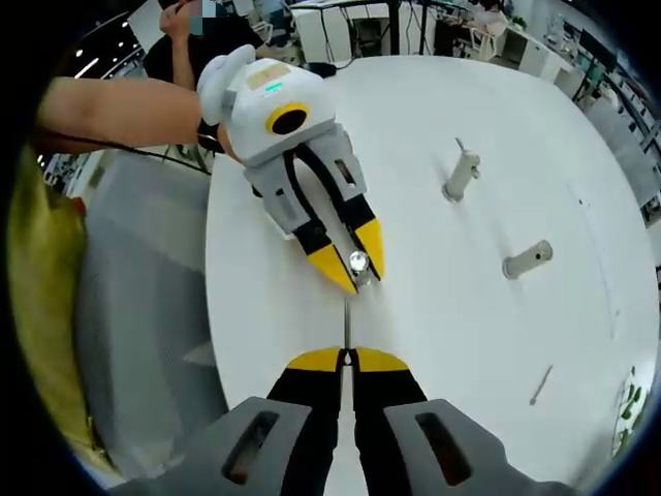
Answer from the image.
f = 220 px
* **farthest of the spot at (382, 336) and the spot at (211, 351):** the spot at (211, 351)
* **closest between the spot at (310, 150) and the spot at (292, 323):** the spot at (310, 150)
* **viewer distance to the spot at (207, 132):** 0.16 m
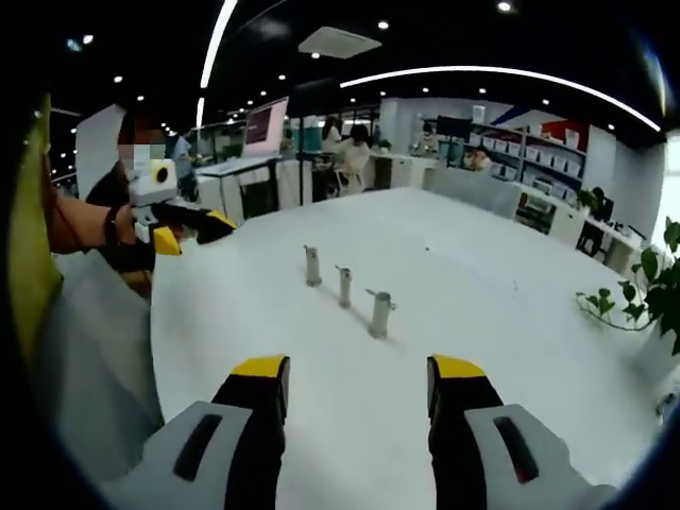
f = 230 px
* **farthest of the spot at (388, 102) and the spot at (430, 145):** the spot at (388, 102)
* **closest between the spot at (256, 368) and the spot at (435, 234):** the spot at (256, 368)
* **viewer distance to the spot at (437, 370):** 0.09 m
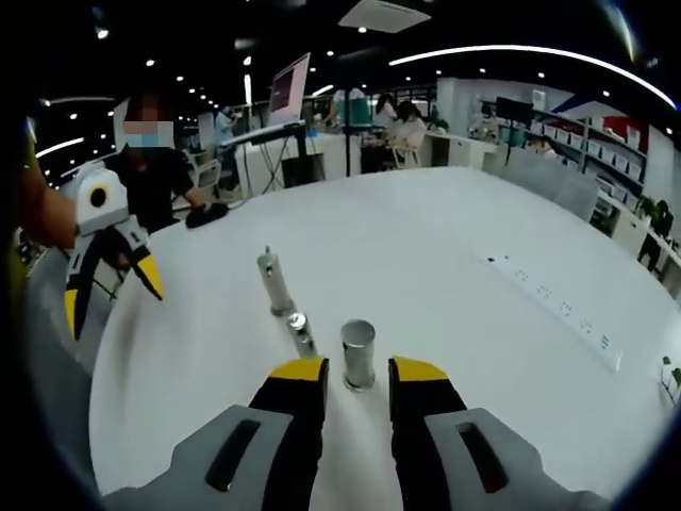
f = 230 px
* **farthest of the spot at (488, 386) and the spot at (509, 312):** the spot at (509, 312)
* **closest between the spot at (446, 81) and the spot at (486, 352):** the spot at (486, 352)
* **viewer distance to the spot at (484, 93):** 3.43 m
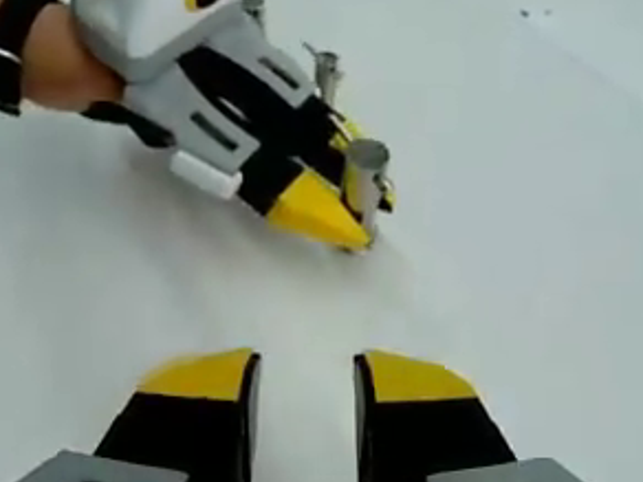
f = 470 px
* **farthest of the spot at (580, 322) and the spot at (476, 20):** the spot at (476, 20)
* **closest between the spot at (280, 27) and the spot at (241, 390):** the spot at (241, 390)
* **viewer distance to the spot at (212, 119):** 0.20 m
